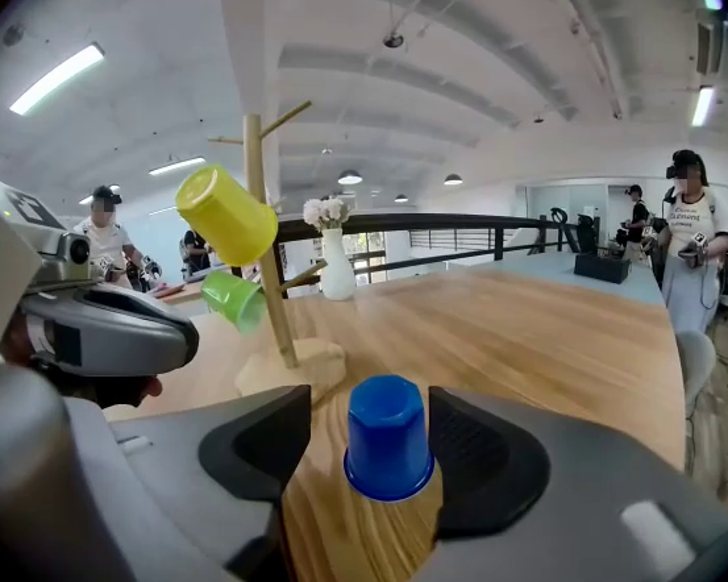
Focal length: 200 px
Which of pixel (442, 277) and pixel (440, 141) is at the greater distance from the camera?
Looks like pixel (440, 141).

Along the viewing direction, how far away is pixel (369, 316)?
The camera is 1.5 feet from pixel (369, 316).

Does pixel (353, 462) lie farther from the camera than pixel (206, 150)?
nope

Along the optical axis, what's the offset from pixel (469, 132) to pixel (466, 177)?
Pixel (466, 177) sits 3.9 feet further back.

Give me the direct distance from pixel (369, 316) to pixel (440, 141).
21.6 feet

